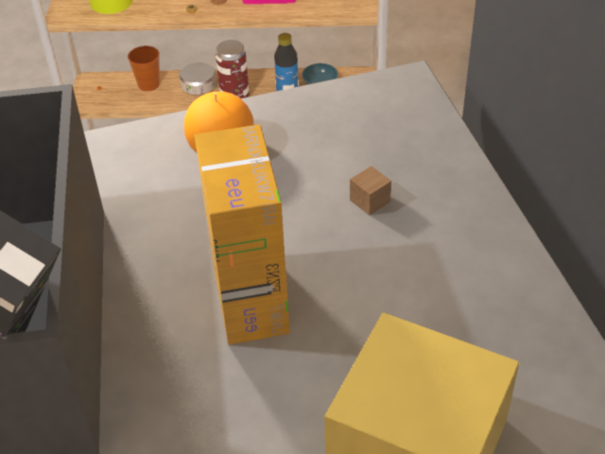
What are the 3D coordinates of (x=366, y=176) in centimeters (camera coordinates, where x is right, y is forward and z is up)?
(6.7, 101.8, 5.3)

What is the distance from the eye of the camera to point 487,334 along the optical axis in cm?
91.0

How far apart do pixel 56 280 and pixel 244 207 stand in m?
0.158

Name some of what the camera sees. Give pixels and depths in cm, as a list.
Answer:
- block (370, 190): 100.3 cm

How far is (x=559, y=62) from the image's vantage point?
1005mm

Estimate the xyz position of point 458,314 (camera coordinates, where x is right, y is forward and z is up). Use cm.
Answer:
(14.9, 92.7, -8.3)

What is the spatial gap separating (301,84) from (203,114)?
1.235 metres

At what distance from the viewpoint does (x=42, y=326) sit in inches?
36.53

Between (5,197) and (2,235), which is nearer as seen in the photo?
(2,235)

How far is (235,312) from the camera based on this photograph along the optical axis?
2.880 feet

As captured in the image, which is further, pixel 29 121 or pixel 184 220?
pixel 184 220

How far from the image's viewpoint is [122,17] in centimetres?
204.6

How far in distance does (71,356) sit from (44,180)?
0.928 ft

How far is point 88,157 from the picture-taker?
3.170 ft

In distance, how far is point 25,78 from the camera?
271.3cm

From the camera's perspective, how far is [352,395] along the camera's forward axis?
30.07 inches

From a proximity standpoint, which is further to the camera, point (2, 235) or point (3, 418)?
point (3, 418)

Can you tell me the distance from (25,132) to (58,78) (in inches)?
48.59
